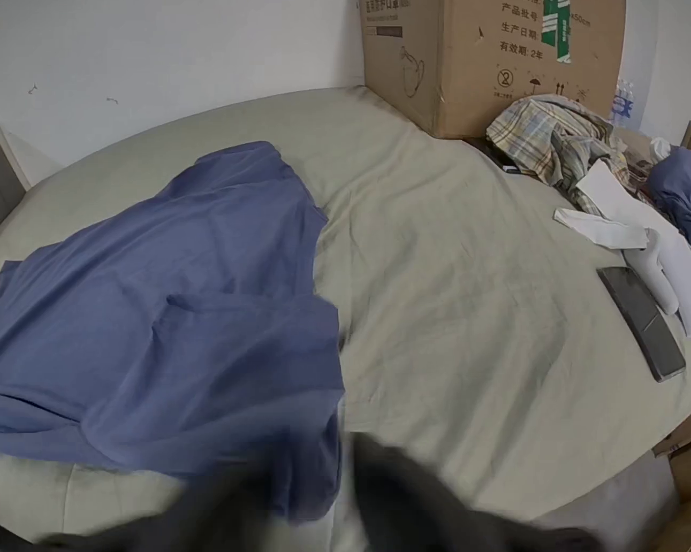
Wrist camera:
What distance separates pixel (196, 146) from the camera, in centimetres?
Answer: Maybe 61.5 cm.
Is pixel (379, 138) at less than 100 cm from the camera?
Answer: Yes.
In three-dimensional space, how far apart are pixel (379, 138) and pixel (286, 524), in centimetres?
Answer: approx 59.2 cm
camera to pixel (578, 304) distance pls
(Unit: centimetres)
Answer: It's 26.5 cm away.
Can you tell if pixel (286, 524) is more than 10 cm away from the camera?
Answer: Yes.
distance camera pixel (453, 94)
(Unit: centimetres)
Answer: It's roughly 50.7 cm from the lens.
